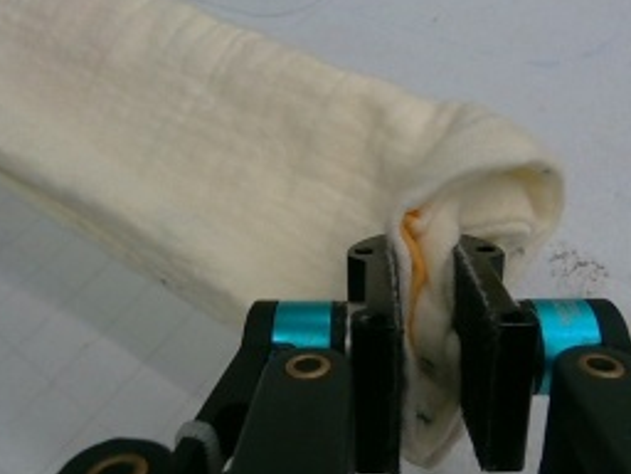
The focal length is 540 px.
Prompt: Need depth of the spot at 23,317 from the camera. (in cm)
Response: 18.0

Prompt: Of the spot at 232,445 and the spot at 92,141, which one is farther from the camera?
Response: spot at 92,141

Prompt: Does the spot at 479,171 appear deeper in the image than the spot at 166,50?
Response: no

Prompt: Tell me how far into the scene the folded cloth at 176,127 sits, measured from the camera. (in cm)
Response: 13.4

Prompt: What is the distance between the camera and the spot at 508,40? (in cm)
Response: 23.3

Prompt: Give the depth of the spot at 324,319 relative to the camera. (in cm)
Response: 8.2

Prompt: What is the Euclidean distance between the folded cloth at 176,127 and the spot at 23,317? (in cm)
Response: 9.2

